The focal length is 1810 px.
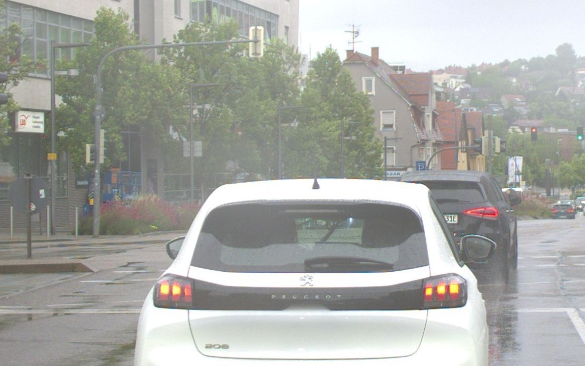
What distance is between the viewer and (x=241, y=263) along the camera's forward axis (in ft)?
26.6

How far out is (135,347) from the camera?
26.8 feet

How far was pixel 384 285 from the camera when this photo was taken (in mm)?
8032

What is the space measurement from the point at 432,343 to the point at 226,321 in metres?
0.92

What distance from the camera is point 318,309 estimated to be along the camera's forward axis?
7.98m

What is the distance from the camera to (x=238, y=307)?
8051 millimetres

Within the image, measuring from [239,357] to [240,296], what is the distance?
271 mm

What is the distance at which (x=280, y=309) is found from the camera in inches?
315

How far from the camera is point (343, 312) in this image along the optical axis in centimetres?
780

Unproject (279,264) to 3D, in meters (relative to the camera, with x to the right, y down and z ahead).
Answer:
(-0.06, 0.36, 8.05)

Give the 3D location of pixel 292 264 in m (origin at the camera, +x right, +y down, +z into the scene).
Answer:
(0.00, 0.36, 8.07)

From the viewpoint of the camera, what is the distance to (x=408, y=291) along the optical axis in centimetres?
805

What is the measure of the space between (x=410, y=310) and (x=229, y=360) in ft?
2.74

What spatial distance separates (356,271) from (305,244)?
265mm

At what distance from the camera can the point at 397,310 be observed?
8.00m

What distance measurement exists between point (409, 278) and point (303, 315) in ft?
1.63

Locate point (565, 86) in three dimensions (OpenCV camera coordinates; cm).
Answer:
(121, -42, 797)

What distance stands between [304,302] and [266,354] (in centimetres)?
29
